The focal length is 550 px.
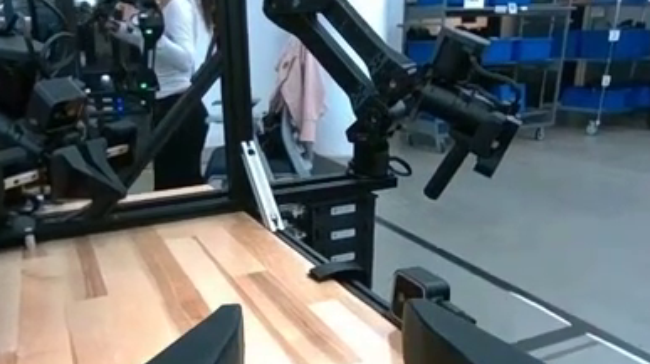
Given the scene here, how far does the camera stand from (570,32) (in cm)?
604.4

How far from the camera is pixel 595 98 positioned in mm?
6096

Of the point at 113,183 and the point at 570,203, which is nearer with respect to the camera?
the point at 113,183

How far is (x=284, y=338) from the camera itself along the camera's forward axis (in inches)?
18.79

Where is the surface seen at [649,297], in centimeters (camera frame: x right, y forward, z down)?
(147.3, 256.0, 53.4)

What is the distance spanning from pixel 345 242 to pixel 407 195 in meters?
3.302

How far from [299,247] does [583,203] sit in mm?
3760

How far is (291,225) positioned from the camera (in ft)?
2.921

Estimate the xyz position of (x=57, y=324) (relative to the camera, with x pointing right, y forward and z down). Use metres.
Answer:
(-0.258, 0.494, 0.137)

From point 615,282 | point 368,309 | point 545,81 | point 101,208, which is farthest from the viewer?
point 545,81

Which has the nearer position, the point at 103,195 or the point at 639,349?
the point at 103,195

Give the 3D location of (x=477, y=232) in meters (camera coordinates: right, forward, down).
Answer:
(0.927, 3.408, 0.316)

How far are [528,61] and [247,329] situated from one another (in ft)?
19.750

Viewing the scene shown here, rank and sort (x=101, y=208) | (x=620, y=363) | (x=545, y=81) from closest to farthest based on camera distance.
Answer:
(x=101, y=208) → (x=620, y=363) → (x=545, y=81)

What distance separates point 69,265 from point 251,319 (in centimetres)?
27.3

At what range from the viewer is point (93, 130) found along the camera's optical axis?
0.606 metres

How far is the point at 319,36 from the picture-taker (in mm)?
845

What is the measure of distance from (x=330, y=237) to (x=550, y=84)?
591.0 cm

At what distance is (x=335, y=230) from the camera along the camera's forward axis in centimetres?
92.2

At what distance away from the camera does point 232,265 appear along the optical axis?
637 mm

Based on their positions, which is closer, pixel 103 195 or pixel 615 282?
pixel 103 195

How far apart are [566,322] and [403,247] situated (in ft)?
3.323

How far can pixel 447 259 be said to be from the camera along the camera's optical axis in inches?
117.41
